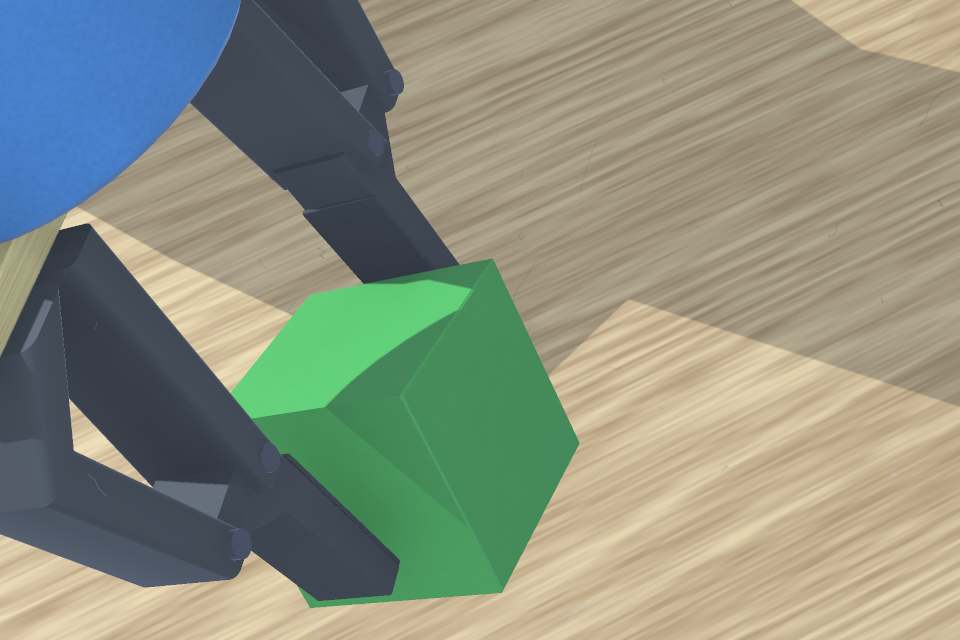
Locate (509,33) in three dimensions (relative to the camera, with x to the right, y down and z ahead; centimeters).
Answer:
(0.8, -7.8, 45.6)

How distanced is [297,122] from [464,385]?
0.053m

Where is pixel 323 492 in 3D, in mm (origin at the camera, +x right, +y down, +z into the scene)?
(-25, 28, 270)

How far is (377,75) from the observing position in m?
0.298

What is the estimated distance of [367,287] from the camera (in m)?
0.313

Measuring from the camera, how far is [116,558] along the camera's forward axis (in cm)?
24.0

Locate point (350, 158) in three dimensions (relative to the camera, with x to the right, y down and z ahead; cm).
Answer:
(-2.2, -2.8, 29.0)

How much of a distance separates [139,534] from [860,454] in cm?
21.8

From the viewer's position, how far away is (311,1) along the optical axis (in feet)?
0.955

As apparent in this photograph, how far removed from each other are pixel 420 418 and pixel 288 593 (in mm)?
128

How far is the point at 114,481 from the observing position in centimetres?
22.7

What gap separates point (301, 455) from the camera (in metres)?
0.286

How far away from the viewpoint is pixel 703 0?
1.509 feet

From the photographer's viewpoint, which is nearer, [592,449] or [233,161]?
[592,449]

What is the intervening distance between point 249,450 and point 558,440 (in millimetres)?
77

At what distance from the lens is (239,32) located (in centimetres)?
26.6

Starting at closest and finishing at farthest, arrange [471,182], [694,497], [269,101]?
[269,101] < [694,497] < [471,182]

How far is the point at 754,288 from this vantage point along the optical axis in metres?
0.420

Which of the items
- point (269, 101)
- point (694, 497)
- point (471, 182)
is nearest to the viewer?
point (269, 101)

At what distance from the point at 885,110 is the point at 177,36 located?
267 millimetres

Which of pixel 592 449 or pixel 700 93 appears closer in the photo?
pixel 592 449

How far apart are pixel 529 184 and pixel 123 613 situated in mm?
148
